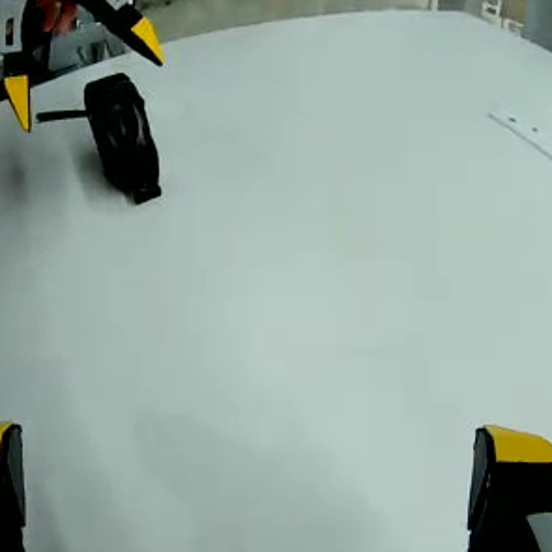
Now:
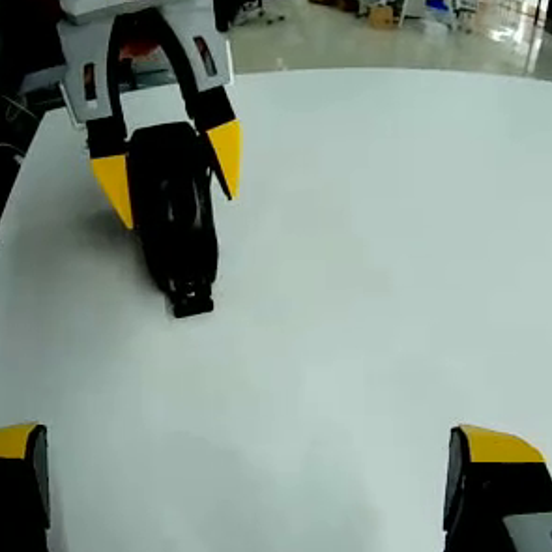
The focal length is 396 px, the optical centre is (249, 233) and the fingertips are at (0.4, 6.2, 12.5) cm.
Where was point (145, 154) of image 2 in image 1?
[95, 92]
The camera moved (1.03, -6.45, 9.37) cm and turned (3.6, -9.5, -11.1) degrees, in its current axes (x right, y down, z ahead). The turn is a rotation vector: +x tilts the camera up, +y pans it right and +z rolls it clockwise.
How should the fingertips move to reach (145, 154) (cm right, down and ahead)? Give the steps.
Same point in image 1: (95, 92)
Lens distortion: too large to triangulate
Depth ≈ 21.4 cm
Right of the camera ≈ -5.8 cm
Down from the camera ≈ -4.4 cm
Offset = (right, down, depth) - fingertips = (-5.8, -4.4, 21.4) - (0.4, 6.2, 12.5) = (-6.2, -10.6, 8.9) cm
Between the fingers? no
